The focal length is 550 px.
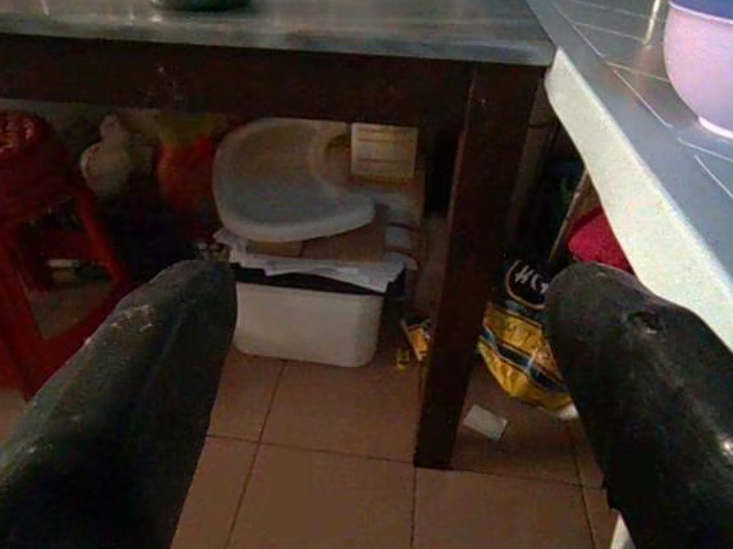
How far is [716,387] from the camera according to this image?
6.4 cm

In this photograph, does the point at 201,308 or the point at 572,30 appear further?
the point at 572,30

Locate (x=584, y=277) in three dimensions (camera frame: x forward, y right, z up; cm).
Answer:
(9.5, 3.8, -0.1)

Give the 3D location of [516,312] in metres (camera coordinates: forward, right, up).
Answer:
(0.932, 0.257, -0.064)

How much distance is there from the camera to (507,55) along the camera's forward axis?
1.536 feet

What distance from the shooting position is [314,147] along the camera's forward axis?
1144 millimetres

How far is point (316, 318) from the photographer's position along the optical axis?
98.7 cm

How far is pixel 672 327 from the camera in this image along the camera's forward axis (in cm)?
7.3

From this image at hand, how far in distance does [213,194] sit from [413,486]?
2.064ft

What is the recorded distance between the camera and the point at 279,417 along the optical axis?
3.242 feet

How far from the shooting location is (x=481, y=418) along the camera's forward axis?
3.248ft

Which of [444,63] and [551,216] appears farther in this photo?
[551,216]

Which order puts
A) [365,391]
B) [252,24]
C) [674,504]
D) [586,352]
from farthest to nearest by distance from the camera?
[365,391] > [252,24] > [586,352] > [674,504]

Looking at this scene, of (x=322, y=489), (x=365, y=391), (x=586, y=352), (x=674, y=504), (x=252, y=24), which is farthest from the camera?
(x=365, y=391)

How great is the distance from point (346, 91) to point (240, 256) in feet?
1.641

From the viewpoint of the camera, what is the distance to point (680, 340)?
0.070 meters

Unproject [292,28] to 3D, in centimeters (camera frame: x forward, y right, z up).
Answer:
(47.6, -6.6, 22.0)

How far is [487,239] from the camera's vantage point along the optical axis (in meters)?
0.613

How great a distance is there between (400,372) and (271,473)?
1.019ft

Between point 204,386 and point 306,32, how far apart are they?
17.87 inches

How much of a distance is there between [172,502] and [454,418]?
31.64 inches

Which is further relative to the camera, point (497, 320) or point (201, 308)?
point (497, 320)

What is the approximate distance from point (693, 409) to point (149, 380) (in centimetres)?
6.4
